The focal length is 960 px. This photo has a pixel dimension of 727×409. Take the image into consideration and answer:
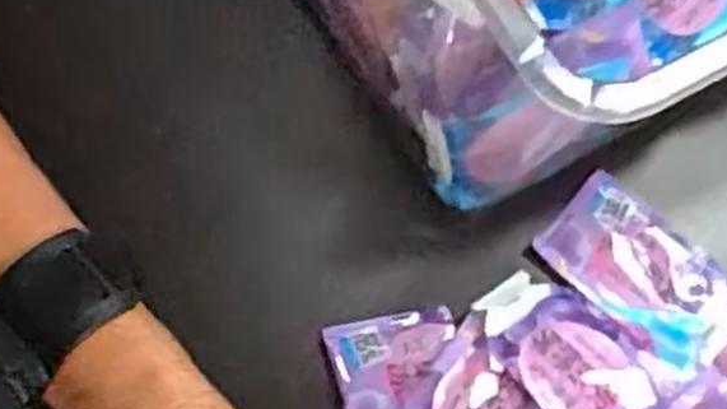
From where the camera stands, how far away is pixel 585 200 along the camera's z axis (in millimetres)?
403

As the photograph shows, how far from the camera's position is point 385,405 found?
355 millimetres

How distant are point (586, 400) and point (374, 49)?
0.498 feet

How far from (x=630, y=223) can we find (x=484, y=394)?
98mm

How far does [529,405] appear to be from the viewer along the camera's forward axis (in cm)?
36.3

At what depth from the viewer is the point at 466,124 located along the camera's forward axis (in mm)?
345

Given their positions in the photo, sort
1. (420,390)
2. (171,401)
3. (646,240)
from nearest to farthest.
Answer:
(171,401)
(420,390)
(646,240)

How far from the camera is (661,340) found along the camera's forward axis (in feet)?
1.247

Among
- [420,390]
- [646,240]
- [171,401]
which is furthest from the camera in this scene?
[646,240]

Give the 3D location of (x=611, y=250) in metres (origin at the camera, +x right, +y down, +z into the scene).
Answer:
(0.096, 0.019, 0.396)

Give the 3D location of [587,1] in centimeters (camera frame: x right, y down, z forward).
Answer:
(7.5, -6.8, 35.0)

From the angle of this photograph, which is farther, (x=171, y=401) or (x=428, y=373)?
(x=428, y=373)

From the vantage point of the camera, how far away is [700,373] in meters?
0.373

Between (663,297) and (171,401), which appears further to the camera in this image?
(663,297)

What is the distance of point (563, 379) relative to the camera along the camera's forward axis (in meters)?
0.363

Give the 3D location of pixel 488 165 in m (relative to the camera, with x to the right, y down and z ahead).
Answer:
(0.044, -0.013, 0.358)

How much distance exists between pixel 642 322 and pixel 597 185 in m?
0.059

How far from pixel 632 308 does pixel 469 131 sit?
0.102 m

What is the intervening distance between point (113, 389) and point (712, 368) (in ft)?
0.723

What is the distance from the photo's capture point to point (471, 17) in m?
0.348

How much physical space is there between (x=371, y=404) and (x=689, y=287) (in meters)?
0.136

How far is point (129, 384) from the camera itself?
29.7 cm
